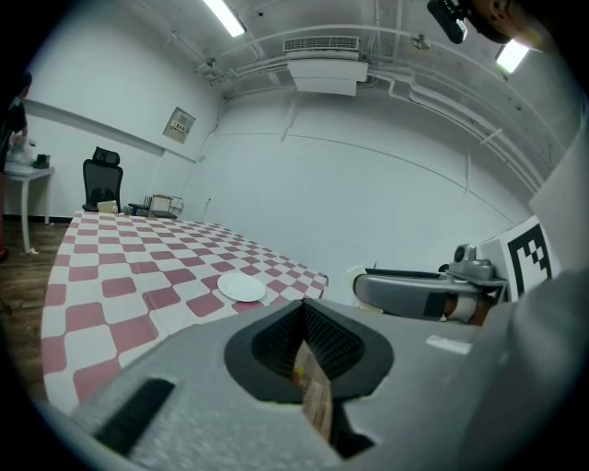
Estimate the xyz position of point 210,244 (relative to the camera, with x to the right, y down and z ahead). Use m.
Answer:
(-0.451, 0.054, 0.643)

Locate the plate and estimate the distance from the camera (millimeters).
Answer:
(242, 287), 409 millimeters

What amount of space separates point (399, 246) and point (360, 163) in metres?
1.072

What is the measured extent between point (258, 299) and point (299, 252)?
4.272 feet

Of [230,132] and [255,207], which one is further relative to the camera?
[230,132]

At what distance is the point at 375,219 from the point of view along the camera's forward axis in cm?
142.7

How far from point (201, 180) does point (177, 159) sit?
24.43 inches

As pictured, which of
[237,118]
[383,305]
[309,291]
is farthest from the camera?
[237,118]

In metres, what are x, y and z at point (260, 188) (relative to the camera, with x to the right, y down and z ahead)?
(-0.520, -0.632, 1.838)

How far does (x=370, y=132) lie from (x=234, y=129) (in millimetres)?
2255

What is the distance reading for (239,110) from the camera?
204.7 cm

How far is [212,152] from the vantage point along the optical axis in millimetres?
2162

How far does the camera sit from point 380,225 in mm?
1411

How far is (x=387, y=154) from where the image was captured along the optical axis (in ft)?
4.556

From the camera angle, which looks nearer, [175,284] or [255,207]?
[175,284]

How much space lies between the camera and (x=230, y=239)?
84.3cm

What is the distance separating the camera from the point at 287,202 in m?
1.725

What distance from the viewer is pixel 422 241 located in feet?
4.137
